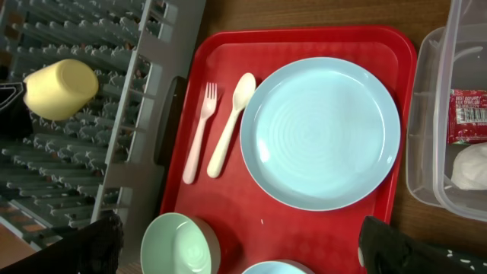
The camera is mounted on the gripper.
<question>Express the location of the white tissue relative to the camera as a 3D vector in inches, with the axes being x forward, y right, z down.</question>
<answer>(8.6, 8.0, 1.4)</answer>
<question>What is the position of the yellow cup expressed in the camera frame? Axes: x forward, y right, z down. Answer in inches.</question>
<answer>(13.3, -9.8, -2.8)</answer>
